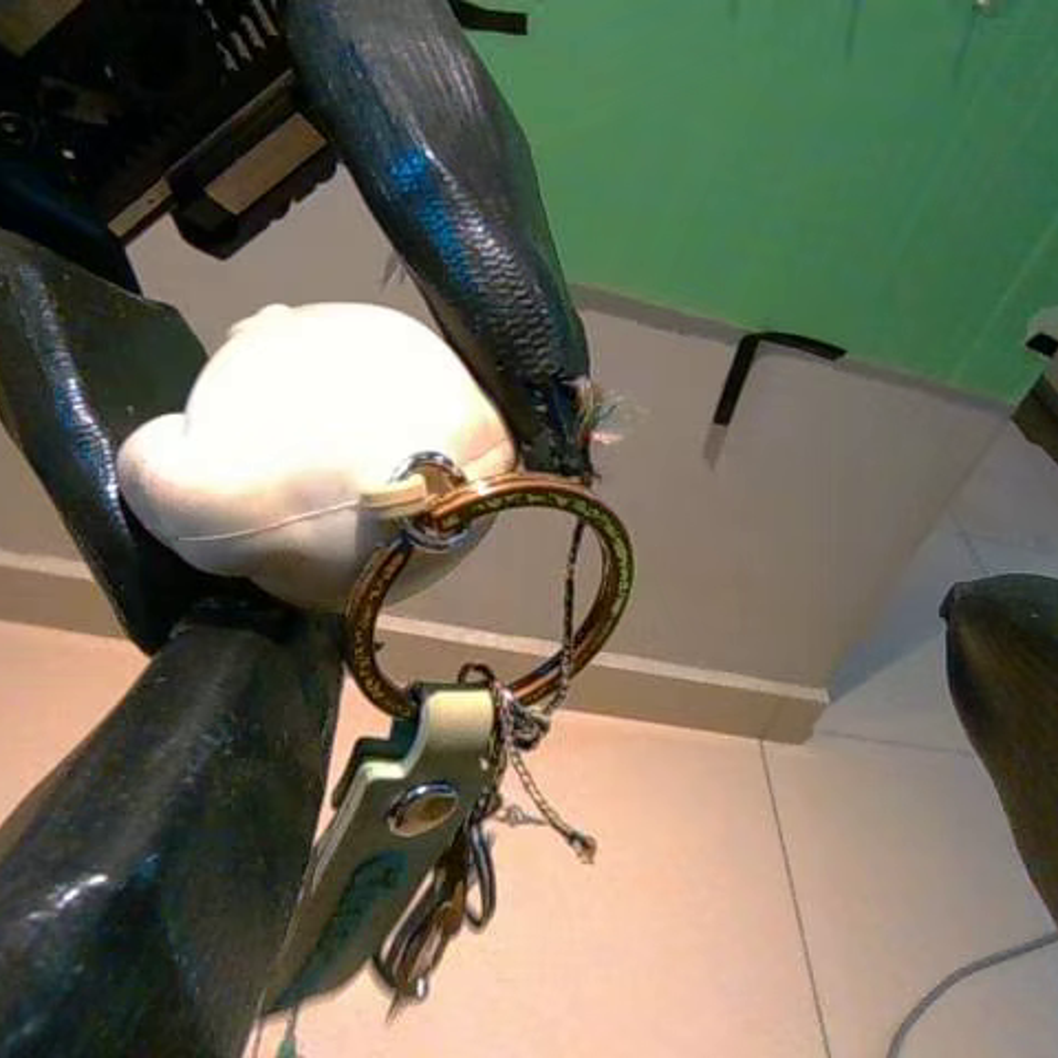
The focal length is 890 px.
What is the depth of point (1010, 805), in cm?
8.9
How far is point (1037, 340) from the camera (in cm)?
82.0
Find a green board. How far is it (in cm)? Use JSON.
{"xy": [880, 177], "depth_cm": 73.3}
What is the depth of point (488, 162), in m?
0.094
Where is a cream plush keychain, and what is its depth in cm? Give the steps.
Location: (278, 483)
Edge pixels: (179, 554), (441, 342)
Span in pixels = √((441 - 179)² + (554 - 342)²) = 337 px
Physical span ≈ 3.2 cm
Depth = focal length × physical span / span in pixels = 890 × 3.2 / 337 = 8.5 cm
